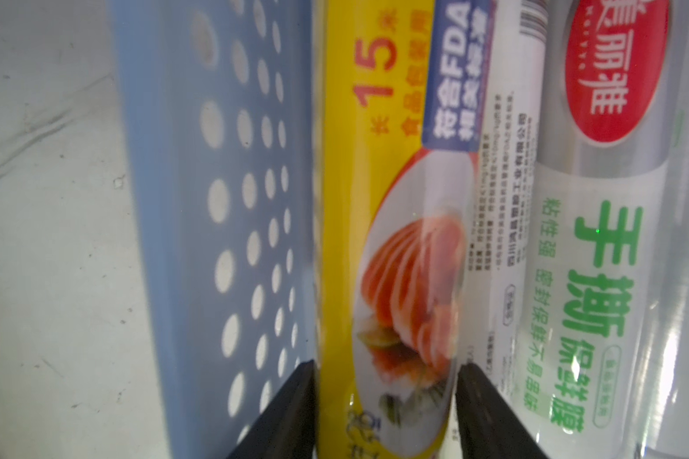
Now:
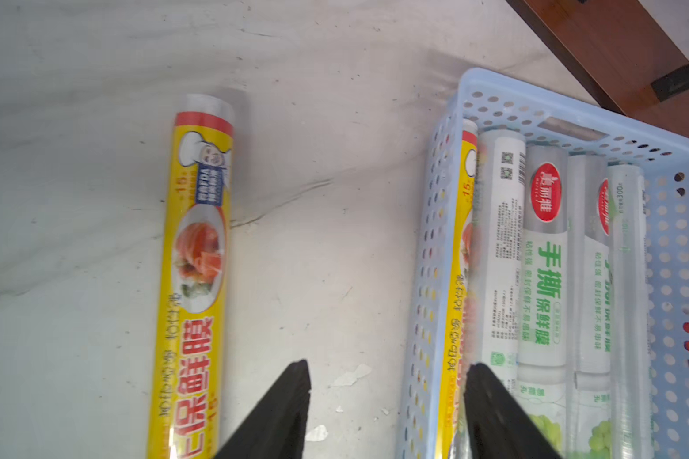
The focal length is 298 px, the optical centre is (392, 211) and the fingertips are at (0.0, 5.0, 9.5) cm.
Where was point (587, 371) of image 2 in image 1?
[667, 452]
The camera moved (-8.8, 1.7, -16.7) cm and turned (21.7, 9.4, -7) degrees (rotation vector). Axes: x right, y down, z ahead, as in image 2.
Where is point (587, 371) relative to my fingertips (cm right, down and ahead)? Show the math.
Match in image 1: (667, 452)
Lens distortion: small
With the camera's turn undone = (667, 452) rotated by (-21.7, -9.4, 7) degrees = (655, 713)
Parallax in y = 713 - 371 = 342 px
Pixels from centre = 713 - 211 = 502 px
Depth = (focal length * move down - pixels from centre * move ahead) / parallax = (298 * 1.7 - 502 * (-16.7)) / 342 = (506.6 - (-8383.4)) / 342 = 8890 / 342 = 26.0 cm
Right of the camera ~ 17.0 cm
Down from the camera ~ 13.1 cm
From the fingertips = (right, down, depth) - fingertips = (17.0, 13.1, 26.0) - (0.0, 5.0, 9.5) = (17.0, 8.1, 16.5) cm
Between the fingers? no
